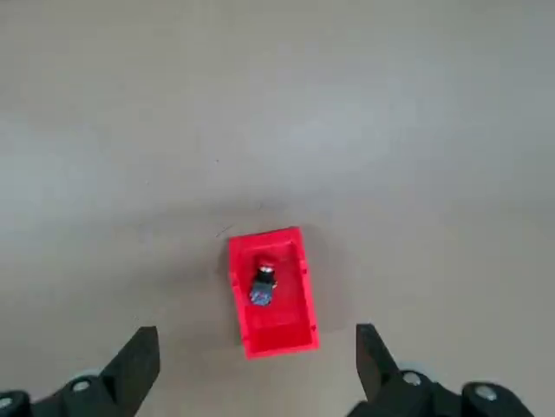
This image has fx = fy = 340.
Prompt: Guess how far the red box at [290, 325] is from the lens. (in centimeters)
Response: ~56 cm

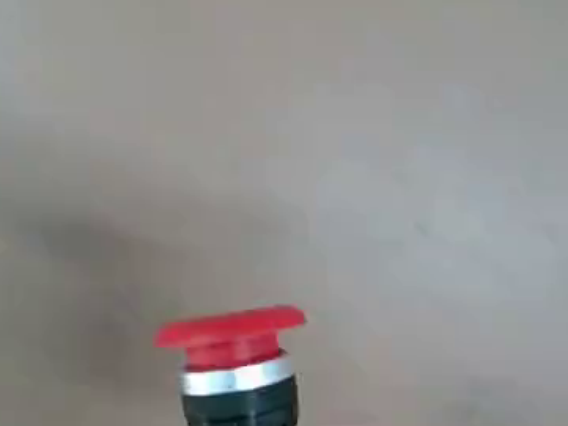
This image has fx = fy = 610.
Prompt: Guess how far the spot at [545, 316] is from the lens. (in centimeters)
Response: ~32 cm

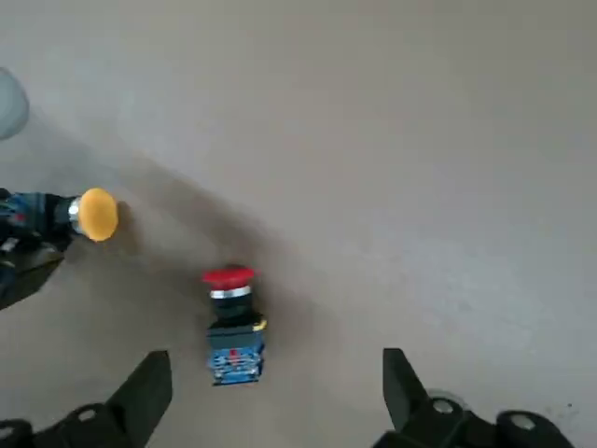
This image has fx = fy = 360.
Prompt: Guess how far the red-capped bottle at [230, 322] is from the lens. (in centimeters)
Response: ~25 cm

